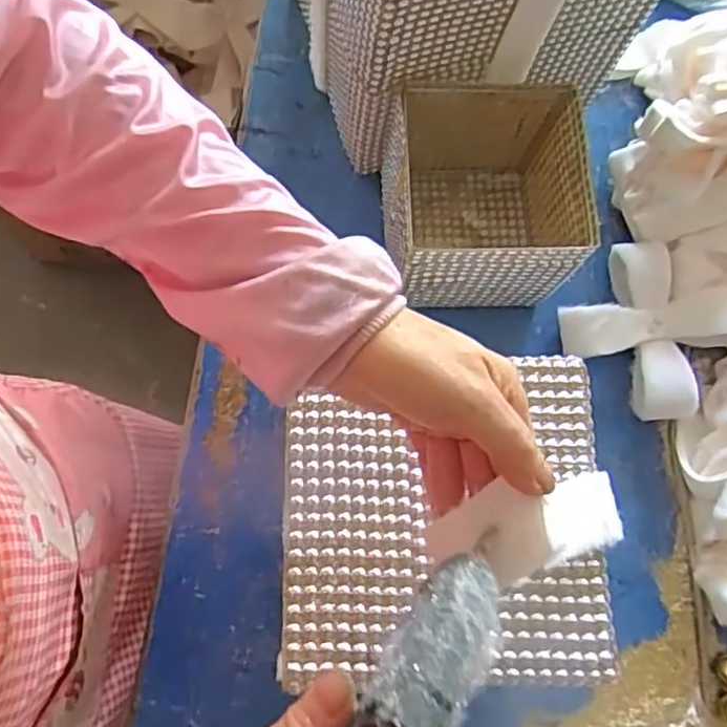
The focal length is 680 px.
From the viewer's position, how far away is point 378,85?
0.58 meters

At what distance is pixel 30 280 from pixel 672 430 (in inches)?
49.48

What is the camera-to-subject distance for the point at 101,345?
4.636ft

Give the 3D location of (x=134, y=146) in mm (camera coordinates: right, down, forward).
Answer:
(-96, -91, 278)

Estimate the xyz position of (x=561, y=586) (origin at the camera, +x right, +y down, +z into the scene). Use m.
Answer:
(0.124, 0.140, 0.442)

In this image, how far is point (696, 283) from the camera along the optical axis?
70.4cm

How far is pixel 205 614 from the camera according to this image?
1.989 ft

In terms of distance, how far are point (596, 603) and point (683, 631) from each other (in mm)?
282

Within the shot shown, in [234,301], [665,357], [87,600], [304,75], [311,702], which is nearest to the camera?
[311,702]

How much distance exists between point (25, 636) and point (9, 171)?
259mm

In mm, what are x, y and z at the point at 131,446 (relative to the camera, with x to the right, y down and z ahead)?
(-239, 85, 697)

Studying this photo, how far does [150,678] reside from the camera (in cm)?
58.9

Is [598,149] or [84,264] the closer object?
[598,149]

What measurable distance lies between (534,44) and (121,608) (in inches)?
25.65

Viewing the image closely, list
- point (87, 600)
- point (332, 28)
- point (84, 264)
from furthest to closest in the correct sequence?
point (84, 264)
point (332, 28)
point (87, 600)

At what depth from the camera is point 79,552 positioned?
484 mm

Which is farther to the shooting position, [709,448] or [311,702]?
[709,448]

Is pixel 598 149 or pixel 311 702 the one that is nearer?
pixel 311 702

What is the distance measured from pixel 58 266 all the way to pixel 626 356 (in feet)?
3.83

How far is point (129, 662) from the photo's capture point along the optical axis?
2.222 ft

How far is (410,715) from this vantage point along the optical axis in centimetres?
23.6

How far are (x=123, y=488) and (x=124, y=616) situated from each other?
0.418 feet

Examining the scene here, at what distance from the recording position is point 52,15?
0.27 meters
